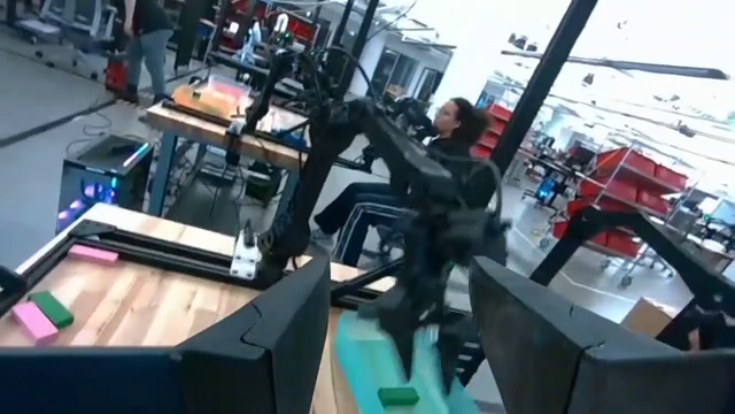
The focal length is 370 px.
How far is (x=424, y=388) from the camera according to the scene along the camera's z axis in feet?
2.342

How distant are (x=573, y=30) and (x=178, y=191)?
2.340m

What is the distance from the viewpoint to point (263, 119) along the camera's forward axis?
193.8cm

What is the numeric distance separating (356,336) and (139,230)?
517mm

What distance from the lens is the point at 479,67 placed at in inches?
195.30

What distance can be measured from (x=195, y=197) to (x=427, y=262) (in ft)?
7.465

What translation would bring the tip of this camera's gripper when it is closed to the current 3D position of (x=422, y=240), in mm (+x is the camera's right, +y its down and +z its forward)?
(55, 20, 359)

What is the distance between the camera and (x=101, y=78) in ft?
13.390

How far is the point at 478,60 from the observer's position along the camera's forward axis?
16.201ft

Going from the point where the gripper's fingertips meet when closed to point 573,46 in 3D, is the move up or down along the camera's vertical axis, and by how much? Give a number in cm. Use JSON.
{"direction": "up", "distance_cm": 31.6}

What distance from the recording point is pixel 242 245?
868mm

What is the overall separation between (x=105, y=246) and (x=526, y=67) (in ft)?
17.489

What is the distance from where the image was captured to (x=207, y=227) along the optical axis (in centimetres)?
215.0

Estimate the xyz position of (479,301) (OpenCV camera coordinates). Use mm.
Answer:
(29, 24, 97)

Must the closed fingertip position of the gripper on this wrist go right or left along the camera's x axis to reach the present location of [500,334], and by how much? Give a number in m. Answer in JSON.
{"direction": "right", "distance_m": 0.020}

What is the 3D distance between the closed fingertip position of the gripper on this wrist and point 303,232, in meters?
0.644

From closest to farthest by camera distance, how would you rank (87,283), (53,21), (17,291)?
1. (17,291)
2. (87,283)
3. (53,21)

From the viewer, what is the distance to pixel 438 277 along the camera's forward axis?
45.2cm

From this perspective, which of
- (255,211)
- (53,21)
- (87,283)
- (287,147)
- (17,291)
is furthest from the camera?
(53,21)

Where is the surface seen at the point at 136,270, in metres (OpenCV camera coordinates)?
(-0.443, 0.115, 0.700)

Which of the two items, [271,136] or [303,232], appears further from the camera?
[271,136]

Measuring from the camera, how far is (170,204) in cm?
207.7

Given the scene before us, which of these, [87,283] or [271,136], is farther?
[271,136]

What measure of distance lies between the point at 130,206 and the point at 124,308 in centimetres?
138.8

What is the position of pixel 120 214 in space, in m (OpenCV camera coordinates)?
(-0.554, 0.010, 0.818)

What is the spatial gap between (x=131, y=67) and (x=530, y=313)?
501.0 cm
